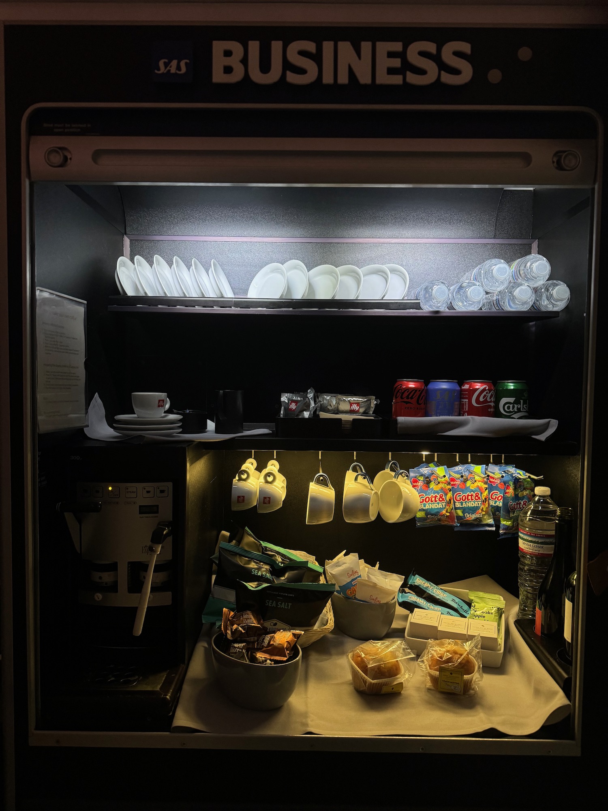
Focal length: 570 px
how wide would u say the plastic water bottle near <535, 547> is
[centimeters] Around 6.7 centimeters.
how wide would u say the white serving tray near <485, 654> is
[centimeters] Around 18.9 centimeters.
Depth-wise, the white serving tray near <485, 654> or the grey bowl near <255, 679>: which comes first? The grey bowl.
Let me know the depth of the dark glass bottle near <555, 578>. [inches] Around 43.5 inches.
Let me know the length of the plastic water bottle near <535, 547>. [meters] Around 0.269 meters.
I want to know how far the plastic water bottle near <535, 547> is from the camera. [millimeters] Around 1157 millimeters.
